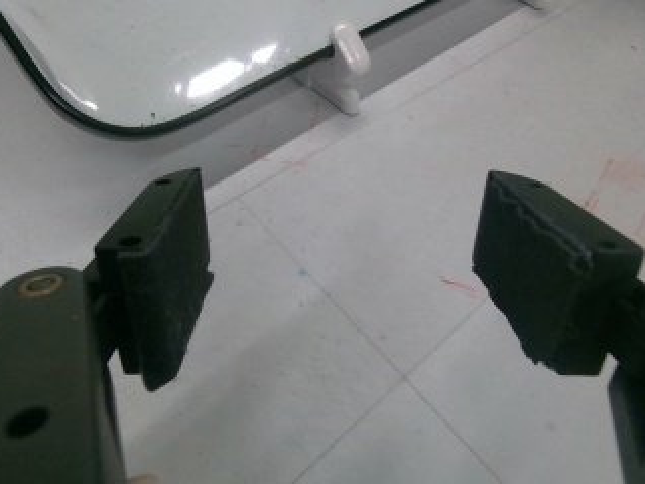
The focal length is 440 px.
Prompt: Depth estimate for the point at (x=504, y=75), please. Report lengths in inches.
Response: 9.4 inches

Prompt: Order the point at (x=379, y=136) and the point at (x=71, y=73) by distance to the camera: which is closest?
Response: The point at (x=71, y=73)

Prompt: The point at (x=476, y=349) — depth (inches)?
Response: 5.9 inches

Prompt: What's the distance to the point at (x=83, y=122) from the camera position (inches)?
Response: 5.4 inches

